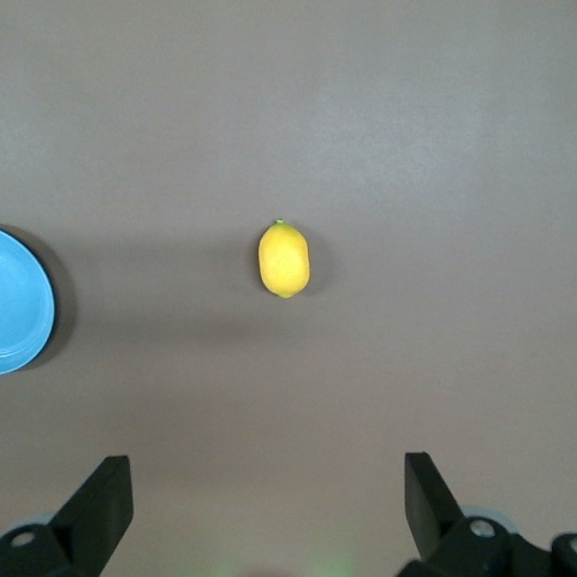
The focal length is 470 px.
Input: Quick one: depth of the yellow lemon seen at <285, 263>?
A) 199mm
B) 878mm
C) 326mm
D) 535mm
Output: D
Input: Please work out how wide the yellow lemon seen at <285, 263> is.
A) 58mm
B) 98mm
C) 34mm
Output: A
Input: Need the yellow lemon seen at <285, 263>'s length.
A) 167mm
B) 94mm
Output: B
